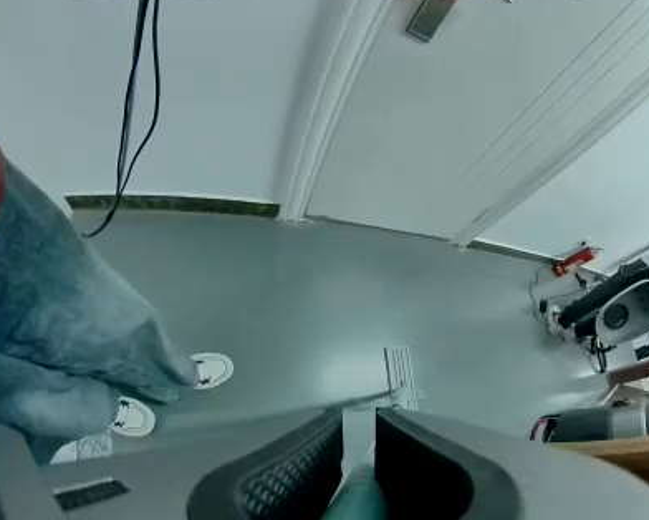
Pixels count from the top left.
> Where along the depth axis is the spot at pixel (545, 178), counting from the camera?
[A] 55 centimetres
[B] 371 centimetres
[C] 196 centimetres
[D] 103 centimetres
[D]
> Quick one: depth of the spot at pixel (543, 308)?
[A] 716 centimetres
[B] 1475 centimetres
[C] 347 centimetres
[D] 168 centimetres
[D]
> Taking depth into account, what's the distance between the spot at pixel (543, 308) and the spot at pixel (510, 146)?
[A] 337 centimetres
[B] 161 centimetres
[B]
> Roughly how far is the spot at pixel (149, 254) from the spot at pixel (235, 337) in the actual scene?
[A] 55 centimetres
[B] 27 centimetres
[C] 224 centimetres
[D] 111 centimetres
[A]
